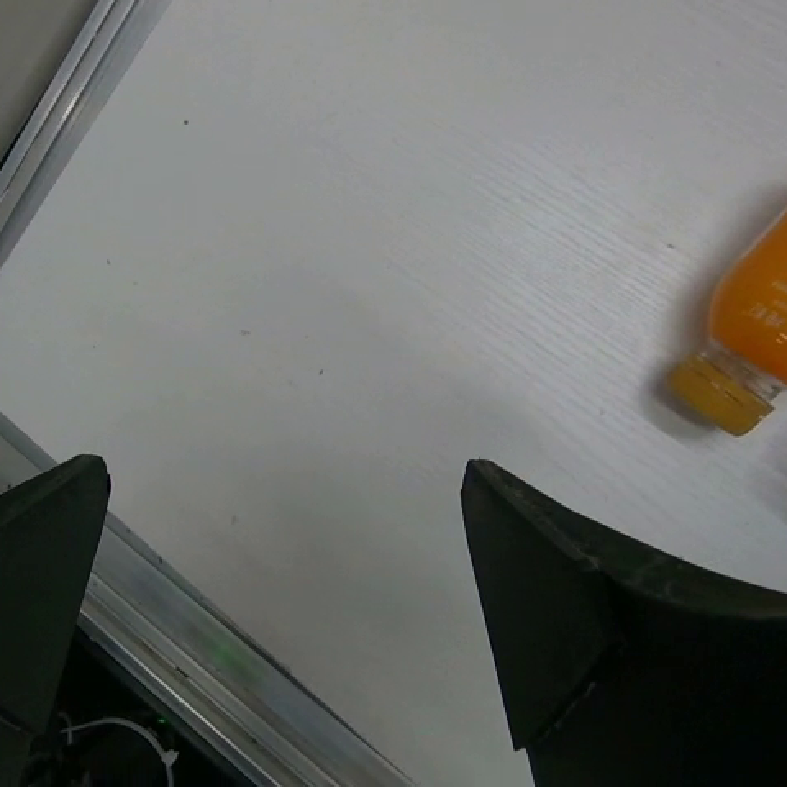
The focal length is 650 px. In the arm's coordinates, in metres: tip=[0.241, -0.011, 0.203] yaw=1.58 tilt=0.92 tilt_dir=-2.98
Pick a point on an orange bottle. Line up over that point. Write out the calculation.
Orange bottle: pixel (773, 343)
Spot straight below the gripper: (369, 439)
Error right in the image ~ 0.165 m
Error up in the image ~ 0.041 m
Image right, in the arm's axes = (cos(yaw), sin(yaw)) = (cos(1.58), sin(1.58)) = (-0.009, 1.000)
Image up, in the arm's axes = (-sin(yaw), cos(yaw)) = (-1.000, -0.009)
Move = error right * image right + error up * image up = 0.165 * (-0.009, 1.000) + 0.041 * (-1.000, -0.009) = (-0.042, 0.165) m
Goal = tip + move = (0.241, -0.011) + (-0.042, 0.165) = (0.199, 0.154) m
Distance to move = sqrt((-0.042)**2 + 0.165**2) = 0.170 m
Lined up already (within 0.02 m)? 0.170 >= 0.02, so no
